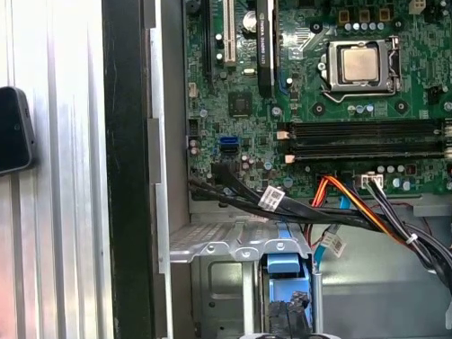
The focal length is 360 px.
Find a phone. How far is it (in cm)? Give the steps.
Location: (3, 132)
Edge pixels: (7, 86), (7, 173)
Apparent size = 173 − 86 = 87 px
Physical size ≈ 8.1 cm
Distance = focal length × physical size ÷ apparent size = 360 × 8.1 ÷ 87 = 33.5 cm
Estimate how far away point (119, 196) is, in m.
0.167
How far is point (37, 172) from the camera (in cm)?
34.0
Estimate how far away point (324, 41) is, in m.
0.322
